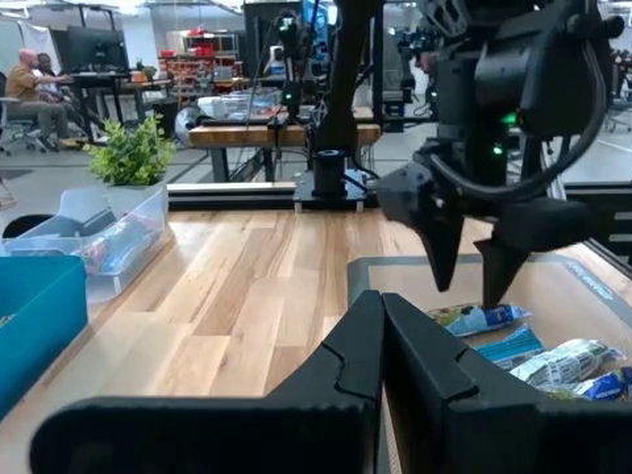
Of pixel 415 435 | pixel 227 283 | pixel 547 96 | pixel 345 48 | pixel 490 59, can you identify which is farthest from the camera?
pixel 345 48

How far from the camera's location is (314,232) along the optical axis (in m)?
0.669

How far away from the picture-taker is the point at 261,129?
1451 millimetres

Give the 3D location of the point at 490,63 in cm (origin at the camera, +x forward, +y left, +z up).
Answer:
(28.1, -11.9, 11.8)

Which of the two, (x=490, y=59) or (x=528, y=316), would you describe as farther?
(x=528, y=316)

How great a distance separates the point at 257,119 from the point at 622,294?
4.298ft

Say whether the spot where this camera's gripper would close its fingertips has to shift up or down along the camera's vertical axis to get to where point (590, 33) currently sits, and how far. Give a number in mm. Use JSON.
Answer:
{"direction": "up", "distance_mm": 142}

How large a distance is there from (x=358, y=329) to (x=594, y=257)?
57.9 centimetres

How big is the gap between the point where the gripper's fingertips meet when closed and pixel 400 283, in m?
0.404

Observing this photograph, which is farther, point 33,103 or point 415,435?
point 33,103

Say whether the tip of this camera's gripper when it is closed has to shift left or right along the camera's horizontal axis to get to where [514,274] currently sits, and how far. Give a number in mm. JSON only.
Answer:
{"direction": "right", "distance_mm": 145}

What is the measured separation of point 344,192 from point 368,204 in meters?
0.047

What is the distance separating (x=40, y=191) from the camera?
312.6cm

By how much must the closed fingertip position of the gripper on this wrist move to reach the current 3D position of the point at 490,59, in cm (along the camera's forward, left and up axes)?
(17.4, -10.1, 14.1)

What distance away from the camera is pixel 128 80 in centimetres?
403.1

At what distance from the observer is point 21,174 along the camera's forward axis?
11.992 ft

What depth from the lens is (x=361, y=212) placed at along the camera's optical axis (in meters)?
0.741

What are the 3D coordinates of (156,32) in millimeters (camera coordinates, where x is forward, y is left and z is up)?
(4062, 1473, 1897)

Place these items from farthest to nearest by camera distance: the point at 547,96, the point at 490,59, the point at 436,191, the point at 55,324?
1. the point at 55,324
2. the point at 436,191
3. the point at 490,59
4. the point at 547,96

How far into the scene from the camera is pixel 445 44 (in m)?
0.316

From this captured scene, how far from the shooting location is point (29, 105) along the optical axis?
405.8 centimetres

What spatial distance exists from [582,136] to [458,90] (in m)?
0.097

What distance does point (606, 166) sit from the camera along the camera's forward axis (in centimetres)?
279.3

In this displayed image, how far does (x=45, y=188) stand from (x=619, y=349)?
3622 millimetres

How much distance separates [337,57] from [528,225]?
16.14 inches

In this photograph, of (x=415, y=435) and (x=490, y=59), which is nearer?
(x=415, y=435)

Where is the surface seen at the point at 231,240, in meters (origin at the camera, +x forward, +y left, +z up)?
(0.655, 0.127, -0.005)
